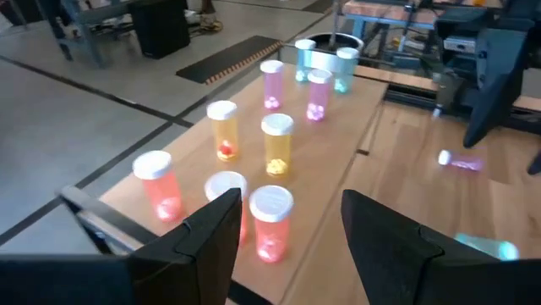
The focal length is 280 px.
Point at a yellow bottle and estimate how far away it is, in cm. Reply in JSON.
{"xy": [221, 109], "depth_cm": 26.7}
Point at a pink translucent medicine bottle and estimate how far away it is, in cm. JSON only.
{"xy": [271, 198], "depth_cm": 17.8}
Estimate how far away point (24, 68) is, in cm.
297.7
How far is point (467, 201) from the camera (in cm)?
44.0
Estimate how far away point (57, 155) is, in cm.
184.5
